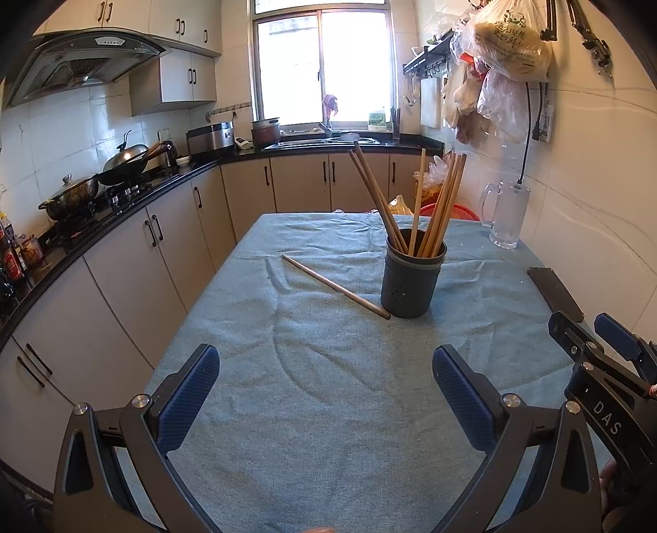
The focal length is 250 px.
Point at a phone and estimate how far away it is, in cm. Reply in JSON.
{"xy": [539, 278], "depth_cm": 37.8}
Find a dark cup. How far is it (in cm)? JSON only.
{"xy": [409, 278], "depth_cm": 30.0}
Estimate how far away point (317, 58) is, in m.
1.496
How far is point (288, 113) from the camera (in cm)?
180.3
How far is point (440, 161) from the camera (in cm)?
112.9
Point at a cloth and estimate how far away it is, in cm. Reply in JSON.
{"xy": [325, 420], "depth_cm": 22.3}
